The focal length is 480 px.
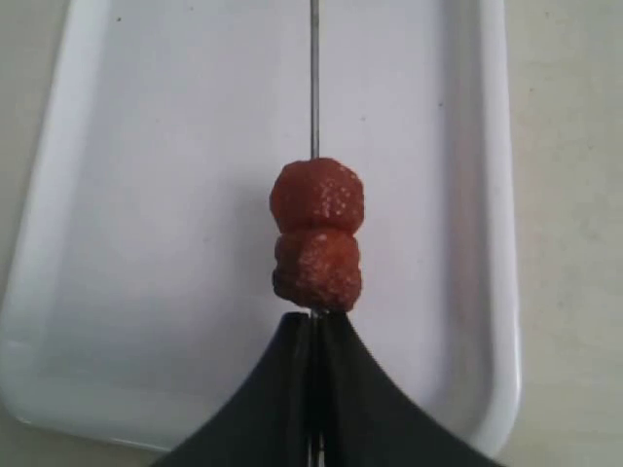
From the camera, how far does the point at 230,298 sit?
0.532 feet

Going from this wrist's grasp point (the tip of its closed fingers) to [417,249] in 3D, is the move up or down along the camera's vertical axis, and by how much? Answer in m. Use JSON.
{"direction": "up", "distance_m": 0.024}

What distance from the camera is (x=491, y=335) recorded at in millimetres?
121

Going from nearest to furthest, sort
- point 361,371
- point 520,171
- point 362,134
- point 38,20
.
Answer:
1. point 361,371
2. point 520,171
3. point 362,134
4. point 38,20

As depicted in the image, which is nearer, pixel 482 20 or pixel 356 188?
pixel 356 188

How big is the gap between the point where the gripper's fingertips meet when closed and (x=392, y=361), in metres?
0.028

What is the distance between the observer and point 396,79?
0.518 feet

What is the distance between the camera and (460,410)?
12.3 cm

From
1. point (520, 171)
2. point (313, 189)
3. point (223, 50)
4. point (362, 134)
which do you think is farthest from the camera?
point (223, 50)

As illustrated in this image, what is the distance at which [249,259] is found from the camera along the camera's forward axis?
163mm

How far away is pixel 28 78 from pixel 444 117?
0.212 m

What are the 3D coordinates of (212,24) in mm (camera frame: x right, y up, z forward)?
(-40, 78, 198)

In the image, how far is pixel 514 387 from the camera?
12.0 cm

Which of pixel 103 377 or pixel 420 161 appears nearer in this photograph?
pixel 420 161

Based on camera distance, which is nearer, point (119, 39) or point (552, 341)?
point (552, 341)

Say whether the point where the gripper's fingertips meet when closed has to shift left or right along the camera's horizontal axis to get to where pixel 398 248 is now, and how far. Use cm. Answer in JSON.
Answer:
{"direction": "right", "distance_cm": 2.5}

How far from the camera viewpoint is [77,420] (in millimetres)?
170

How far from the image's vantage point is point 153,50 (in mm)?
209

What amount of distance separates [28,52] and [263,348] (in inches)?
8.18

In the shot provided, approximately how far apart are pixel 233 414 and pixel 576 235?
0.328ft

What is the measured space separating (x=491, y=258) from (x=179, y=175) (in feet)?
0.384

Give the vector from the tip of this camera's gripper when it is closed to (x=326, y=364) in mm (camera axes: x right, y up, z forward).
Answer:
(2, 4, -25)

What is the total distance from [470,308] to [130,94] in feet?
0.535

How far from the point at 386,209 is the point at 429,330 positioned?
3.8 cm

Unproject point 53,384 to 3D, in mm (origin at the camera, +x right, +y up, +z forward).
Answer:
(-98, -65, 184)

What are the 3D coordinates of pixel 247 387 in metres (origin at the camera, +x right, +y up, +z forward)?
(-0.011, -0.030, 0.083)

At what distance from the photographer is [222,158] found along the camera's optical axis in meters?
0.179
